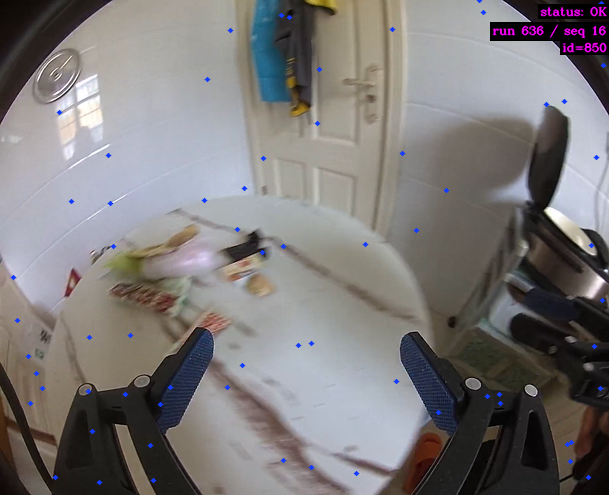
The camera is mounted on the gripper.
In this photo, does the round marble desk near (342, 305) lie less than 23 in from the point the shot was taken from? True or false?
true
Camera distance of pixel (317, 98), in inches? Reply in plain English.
Roughly 34.7 in.
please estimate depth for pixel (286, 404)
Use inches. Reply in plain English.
Roughly 6.7 in.
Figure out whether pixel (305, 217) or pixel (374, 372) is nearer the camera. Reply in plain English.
That's pixel (374, 372).
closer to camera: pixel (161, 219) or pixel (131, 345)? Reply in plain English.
Pixel (131, 345), I think.
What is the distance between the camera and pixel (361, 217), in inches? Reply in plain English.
Pixel (361, 217) sits about 43.1 in away.
